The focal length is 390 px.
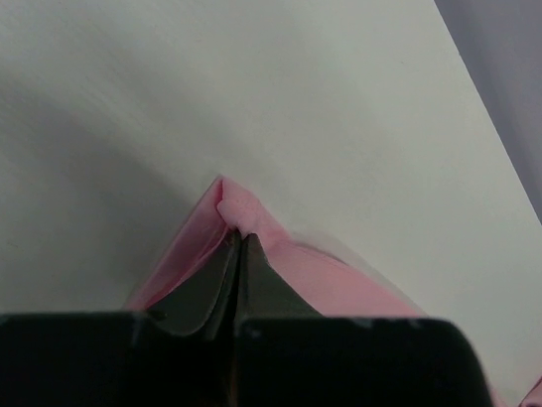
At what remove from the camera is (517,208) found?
0.886 feet

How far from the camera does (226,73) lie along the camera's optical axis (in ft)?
0.454

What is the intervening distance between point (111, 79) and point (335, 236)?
0.116 m

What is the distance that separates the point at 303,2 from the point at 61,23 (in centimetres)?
8.7

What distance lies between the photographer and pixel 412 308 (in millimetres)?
230

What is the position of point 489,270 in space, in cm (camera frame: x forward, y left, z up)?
(26.8, -14.8, -4.5)

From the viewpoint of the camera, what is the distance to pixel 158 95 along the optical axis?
0.127 m

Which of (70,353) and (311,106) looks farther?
(311,106)

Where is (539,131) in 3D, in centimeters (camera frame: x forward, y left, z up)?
(22.6, -15.4, 4.1)

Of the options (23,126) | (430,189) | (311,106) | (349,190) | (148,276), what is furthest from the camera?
(430,189)

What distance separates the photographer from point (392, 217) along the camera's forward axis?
0.665 ft

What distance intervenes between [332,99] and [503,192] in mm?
158

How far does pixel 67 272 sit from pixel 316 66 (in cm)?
12.0

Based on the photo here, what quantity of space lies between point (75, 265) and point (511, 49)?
0.704 feet

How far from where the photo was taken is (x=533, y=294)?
0.315 meters

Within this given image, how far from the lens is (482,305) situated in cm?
27.5

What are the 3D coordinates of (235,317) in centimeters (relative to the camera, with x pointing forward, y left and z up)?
(7.5, 0.7, -2.2)

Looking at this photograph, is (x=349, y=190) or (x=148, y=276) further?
(x=349, y=190)

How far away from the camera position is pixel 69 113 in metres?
0.115

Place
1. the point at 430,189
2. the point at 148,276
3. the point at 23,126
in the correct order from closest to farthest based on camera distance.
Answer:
the point at 23,126 < the point at 148,276 < the point at 430,189

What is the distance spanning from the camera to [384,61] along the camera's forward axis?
176 mm

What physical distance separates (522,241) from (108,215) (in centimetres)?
28.3

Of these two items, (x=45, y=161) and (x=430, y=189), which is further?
(x=430, y=189)
